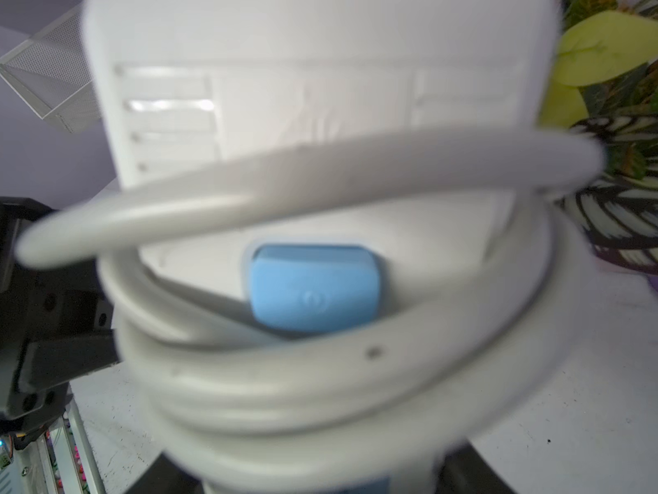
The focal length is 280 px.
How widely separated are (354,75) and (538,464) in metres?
0.380

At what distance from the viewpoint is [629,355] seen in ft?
0.991

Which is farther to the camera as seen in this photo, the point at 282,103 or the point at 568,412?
the point at 568,412

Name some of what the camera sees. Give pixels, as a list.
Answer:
- pale grey cord [308,179]

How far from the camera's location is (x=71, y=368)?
0.426ft

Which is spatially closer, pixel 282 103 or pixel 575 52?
pixel 282 103

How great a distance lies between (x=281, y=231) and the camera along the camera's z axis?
0.145 ft

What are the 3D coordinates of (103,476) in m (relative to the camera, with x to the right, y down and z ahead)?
(-0.290, 0.274, 0.344)

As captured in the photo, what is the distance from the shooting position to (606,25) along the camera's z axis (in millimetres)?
144

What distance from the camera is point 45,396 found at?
0.421ft

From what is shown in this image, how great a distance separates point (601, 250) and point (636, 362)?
0.771ft

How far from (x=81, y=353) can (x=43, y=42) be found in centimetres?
58.4

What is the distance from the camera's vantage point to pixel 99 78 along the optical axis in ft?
0.120

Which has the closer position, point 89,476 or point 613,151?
point 613,151

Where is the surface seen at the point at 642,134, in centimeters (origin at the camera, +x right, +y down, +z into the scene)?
(15.3, -5.1, 14.3)

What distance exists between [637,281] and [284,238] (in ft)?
1.475

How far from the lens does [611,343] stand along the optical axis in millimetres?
309

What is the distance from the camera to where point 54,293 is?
0.426 ft
